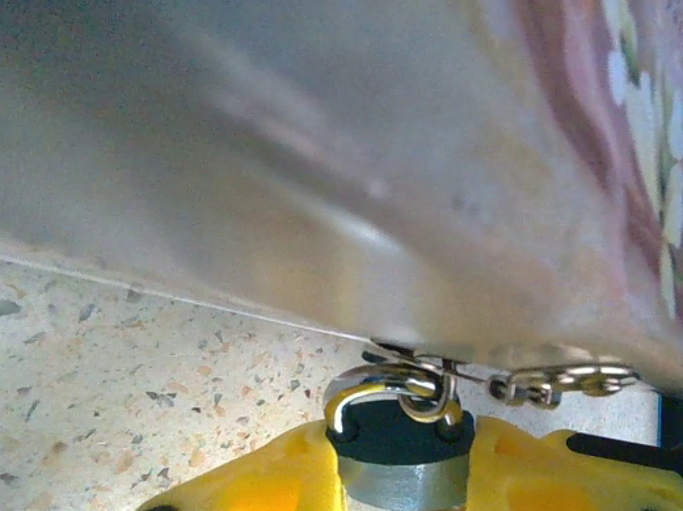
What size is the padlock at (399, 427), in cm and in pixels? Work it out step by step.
Actual size ≈ 2.4 cm
Opposite edges: (399, 366), (399, 510)
Apparent size = 510 − 366 = 144 px
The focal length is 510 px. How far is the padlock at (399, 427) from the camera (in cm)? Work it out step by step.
Distance = focal length × actual size ÷ apparent size = 510 × 2.4 ÷ 144 = 8.5 cm
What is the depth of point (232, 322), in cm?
12.1
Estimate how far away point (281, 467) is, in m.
0.073
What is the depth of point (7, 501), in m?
0.086
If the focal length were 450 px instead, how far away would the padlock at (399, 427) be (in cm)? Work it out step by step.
Distance = focal length × actual size ÷ apparent size = 450 × 2.4 ÷ 144 = 7.5 cm
